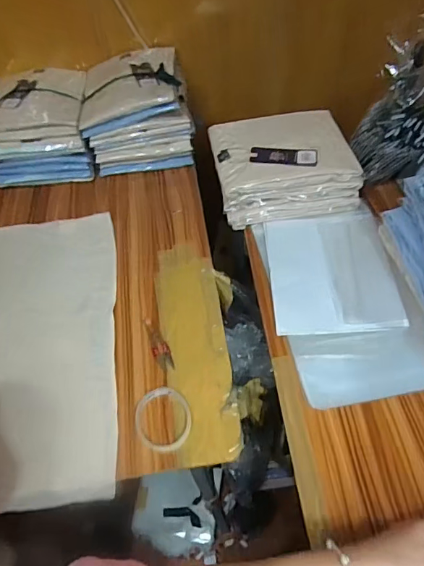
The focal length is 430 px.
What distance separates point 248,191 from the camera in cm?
77.5

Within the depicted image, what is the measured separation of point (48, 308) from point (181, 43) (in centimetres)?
72.3

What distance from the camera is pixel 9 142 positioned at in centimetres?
91.4

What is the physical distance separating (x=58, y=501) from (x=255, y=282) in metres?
0.453

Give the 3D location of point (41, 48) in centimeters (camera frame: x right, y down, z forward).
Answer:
(-41.6, -57.2, 105.1)

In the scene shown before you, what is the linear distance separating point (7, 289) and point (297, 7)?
908 millimetres

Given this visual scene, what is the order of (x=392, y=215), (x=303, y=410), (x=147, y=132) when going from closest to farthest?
(x=303, y=410), (x=392, y=215), (x=147, y=132)

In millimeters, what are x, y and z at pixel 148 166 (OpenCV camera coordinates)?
(-147, -270, 1001)

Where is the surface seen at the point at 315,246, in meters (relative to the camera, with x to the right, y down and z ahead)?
(0.188, -0.066, 0.779)

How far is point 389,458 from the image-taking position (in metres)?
0.562

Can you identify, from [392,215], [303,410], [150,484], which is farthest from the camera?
[150,484]

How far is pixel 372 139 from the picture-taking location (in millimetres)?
814

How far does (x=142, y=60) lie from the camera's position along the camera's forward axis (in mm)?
981

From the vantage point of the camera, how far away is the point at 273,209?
0.803 metres

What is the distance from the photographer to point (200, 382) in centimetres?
64.8

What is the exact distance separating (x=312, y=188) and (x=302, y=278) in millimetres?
176

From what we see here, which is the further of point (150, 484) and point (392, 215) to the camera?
point (150, 484)

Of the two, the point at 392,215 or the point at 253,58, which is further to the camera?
the point at 253,58

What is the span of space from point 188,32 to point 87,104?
324mm

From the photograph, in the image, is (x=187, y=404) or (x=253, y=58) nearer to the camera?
(x=187, y=404)

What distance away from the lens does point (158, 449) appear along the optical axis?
0.592 m

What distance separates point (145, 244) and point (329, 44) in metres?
0.702

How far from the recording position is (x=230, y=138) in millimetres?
872
